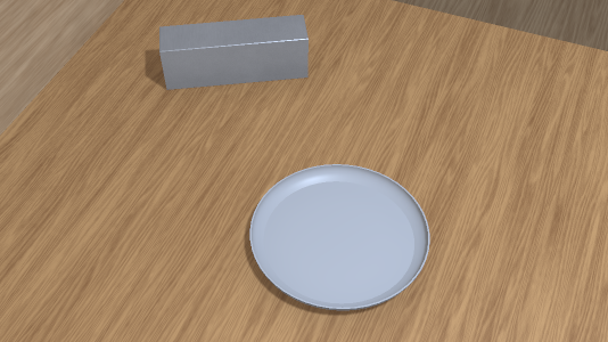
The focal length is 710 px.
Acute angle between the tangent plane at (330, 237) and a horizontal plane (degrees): 0
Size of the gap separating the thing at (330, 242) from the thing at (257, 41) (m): 0.17
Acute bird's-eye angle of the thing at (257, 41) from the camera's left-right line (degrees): 7
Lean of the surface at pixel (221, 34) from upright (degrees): 90
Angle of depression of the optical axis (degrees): 49
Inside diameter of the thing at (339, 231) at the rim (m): 0.19
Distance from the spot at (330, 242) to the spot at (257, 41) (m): 0.28
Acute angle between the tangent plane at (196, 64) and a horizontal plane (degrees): 90
